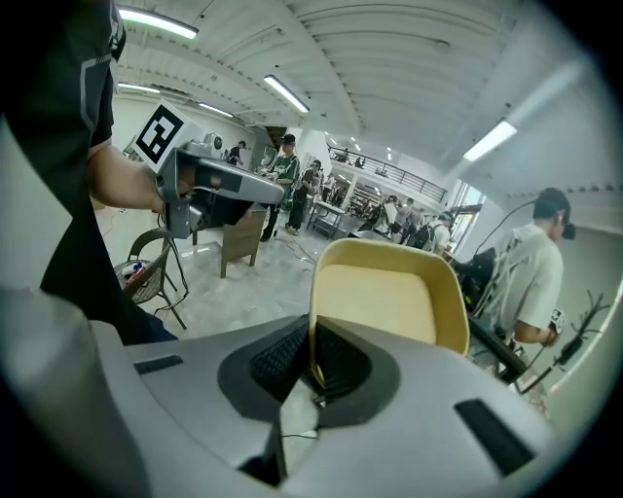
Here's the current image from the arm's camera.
What depth does the camera see point (358, 134) at (centimetres)? Just the number.
285.9
I'd like the distance from the camera to point (269, 189). Measure in centimetres. Just the number.
18.1
What's the distance between point (220, 220) and point (358, 134) (centimetres)? Just the number.
388.5
State how much farther from the camera point (210, 288) is than point (189, 298). Measure in centimetres. Just the number.
19.3
Guess how far point (220, 220) is from the lens. Measure in centimetres. Just the number.
20.8
How far does the camera sit from point (304, 271) (centimetres)? Just the number.
201.4
Could you estimate how far point (186, 186) is from the camera (centimetres)? Just the number.
15.0
